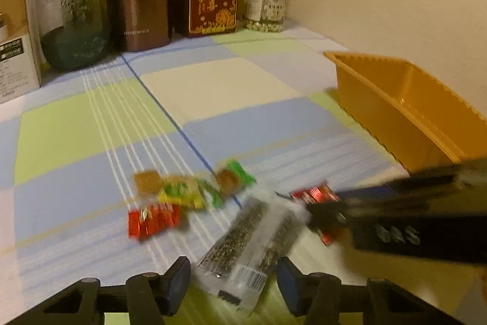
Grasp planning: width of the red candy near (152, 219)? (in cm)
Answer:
2.0 centimetres
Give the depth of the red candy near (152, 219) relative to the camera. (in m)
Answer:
0.178 metres
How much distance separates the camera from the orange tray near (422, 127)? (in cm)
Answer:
20.1 centimetres
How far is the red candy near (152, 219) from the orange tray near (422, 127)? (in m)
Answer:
0.235 metres
